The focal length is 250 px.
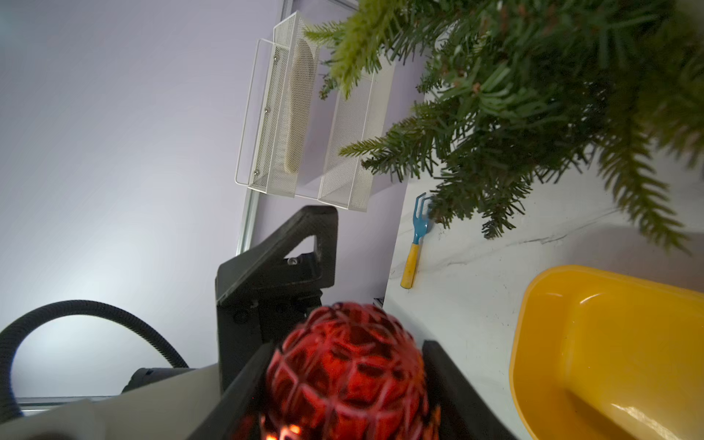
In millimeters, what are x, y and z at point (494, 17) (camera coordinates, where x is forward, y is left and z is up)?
(91, -54, 68)

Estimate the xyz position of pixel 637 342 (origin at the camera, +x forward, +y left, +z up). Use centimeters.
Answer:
(22.5, -26.5, -10.8)

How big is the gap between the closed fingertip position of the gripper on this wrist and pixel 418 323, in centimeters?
49.1

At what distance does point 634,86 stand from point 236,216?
0.644 metres

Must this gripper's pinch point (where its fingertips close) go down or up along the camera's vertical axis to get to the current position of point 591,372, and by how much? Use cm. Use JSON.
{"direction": "down", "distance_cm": 9.8}

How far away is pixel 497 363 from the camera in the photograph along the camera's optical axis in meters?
0.351

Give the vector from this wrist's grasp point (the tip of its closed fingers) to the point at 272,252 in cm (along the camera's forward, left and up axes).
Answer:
(3.5, 4.0, 3.3)

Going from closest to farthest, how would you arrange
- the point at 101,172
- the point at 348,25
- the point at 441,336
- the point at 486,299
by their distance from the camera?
the point at 348,25, the point at 486,299, the point at 441,336, the point at 101,172

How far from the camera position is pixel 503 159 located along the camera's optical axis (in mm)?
121

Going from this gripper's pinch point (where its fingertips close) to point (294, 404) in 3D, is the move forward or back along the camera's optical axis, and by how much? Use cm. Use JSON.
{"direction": "back", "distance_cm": 3.0}

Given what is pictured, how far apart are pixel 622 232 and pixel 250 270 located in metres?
0.350

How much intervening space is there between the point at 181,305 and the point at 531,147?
0.728 meters

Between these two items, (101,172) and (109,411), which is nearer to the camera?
(109,411)

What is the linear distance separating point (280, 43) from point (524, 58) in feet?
1.960

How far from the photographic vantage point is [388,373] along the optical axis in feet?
0.222

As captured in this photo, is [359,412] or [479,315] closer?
[359,412]

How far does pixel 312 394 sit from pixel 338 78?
94mm

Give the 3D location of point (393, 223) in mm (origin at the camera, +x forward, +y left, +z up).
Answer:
(718, -133, -20)

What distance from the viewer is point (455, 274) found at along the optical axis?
455mm

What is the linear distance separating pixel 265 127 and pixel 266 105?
0.154 ft

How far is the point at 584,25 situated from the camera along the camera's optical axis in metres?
0.089

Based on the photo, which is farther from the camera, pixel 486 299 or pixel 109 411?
pixel 486 299

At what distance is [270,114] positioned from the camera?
0.587m

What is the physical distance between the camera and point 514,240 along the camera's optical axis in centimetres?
35.7

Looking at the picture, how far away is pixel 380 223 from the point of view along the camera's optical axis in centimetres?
70.9

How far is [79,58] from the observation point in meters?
0.504

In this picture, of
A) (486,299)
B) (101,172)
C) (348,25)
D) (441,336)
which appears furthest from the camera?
(101,172)
